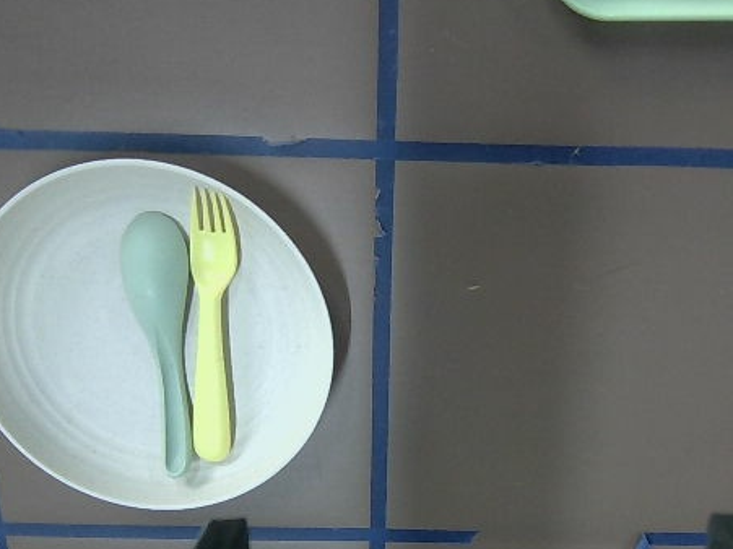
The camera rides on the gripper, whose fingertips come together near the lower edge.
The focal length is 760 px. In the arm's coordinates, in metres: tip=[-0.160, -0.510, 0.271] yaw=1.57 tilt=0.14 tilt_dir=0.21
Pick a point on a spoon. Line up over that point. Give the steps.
Spoon: at (153, 250)
Going straight down, the gripper lands at: (437, 254)
Gap right in the picture ≈ -0.151 m
Gap up in the picture ≈ 0.009 m
Picture right, in the arm's axes = (cos(yaw), sin(yaw)) = (cos(1.57), sin(1.57)) = (0.001, 1.000)
Picture up, in the arm's axes = (-sin(yaw), cos(yaw)) = (-1.000, 0.001)
Move = gap right * picture right + gap up * picture up = -0.151 * (0.001, 1.000) + 0.009 * (-1.000, 0.001) = (-0.009, -0.151) m
New position = tip + move = (-0.160, -0.510) + (-0.009, -0.151) = (-0.169, -0.661) m
Length of the move = sqrt((-0.009)^2 + (-0.151)^2) = 0.151 m
Lined up to begin with (within 0.02 m)? 0.151 >= 0.02, so no
